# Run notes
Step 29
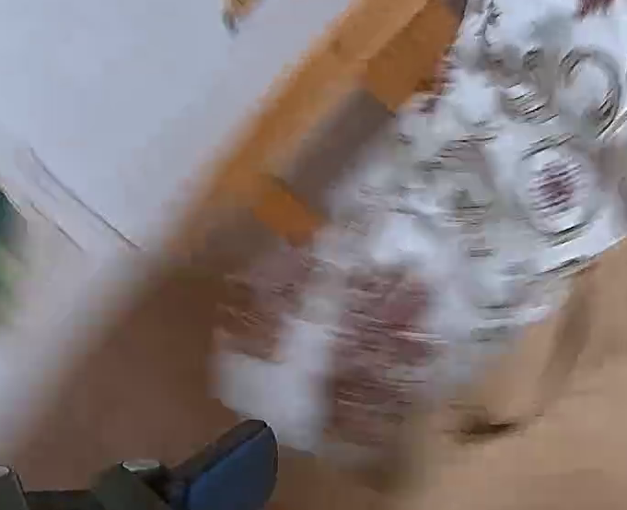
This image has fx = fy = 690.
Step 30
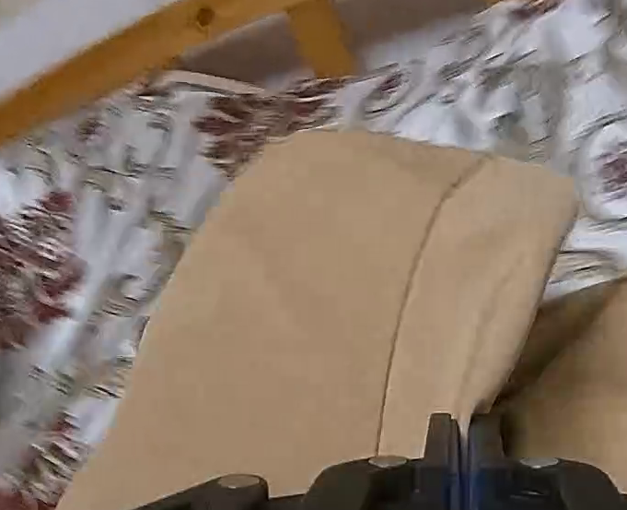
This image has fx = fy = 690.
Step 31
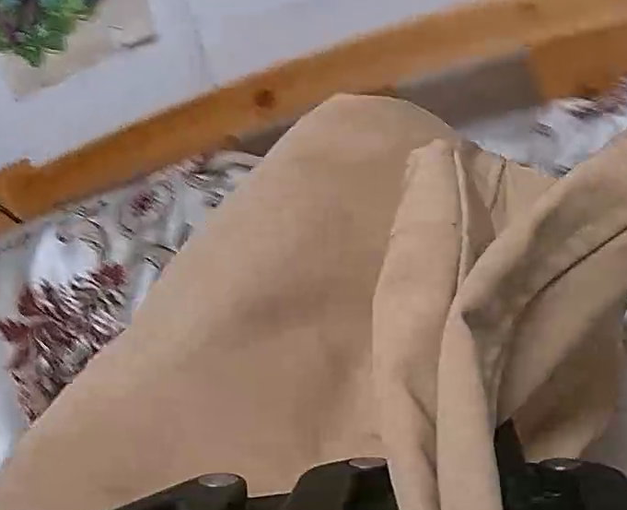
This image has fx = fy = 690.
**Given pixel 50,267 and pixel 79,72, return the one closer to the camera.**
Pixel 50,267.

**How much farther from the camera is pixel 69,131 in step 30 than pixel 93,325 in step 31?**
0.094 m.

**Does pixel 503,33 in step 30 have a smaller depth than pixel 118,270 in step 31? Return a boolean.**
True

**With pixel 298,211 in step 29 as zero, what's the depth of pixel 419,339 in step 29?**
Approx. -0.291 m.

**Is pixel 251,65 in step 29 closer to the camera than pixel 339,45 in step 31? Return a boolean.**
False

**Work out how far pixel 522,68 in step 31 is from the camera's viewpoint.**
Approx. 0.645 m.

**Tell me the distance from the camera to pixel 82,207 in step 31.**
Approx. 0.741 m.

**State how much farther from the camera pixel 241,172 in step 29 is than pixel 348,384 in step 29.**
Approx. 0.229 m.

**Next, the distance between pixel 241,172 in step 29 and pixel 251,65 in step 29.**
Approx. 0.130 m.

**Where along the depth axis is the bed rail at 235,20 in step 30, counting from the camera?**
Approx. 0.695 m.

